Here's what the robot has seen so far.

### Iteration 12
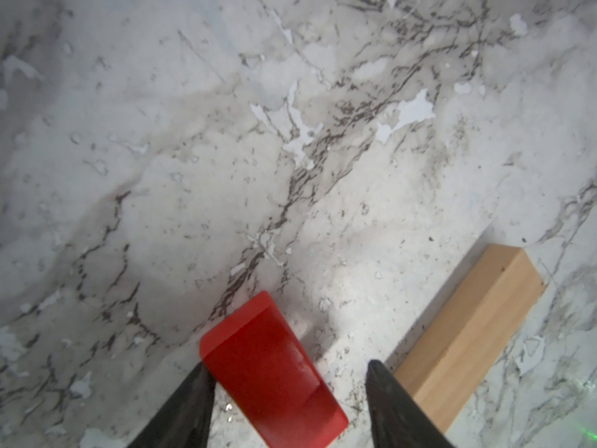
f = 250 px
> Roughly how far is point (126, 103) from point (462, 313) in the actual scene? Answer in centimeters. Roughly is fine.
Roughly 16 centimeters.

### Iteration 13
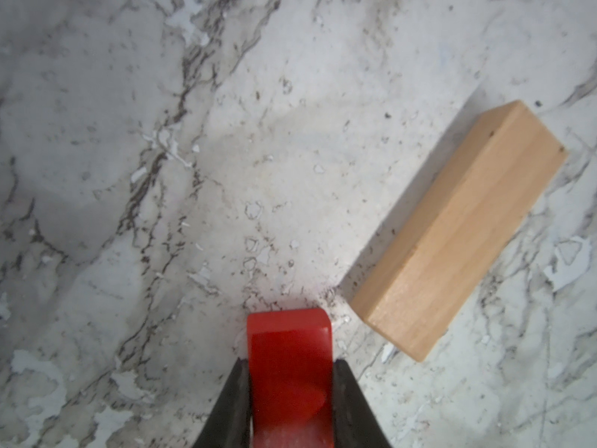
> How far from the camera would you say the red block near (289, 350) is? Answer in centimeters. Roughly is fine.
Roughly 8 centimeters.
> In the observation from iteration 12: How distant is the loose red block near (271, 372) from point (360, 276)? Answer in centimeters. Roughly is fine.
Roughly 6 centimeters.
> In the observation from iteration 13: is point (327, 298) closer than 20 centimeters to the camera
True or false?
True.
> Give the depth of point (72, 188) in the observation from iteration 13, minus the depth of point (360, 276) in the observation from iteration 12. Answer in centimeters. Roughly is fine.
-4 centimeters.
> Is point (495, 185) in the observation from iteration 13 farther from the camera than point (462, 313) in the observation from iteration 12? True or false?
False.
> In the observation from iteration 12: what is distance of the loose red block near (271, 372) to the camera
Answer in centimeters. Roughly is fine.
Roughly 8 centimeters.
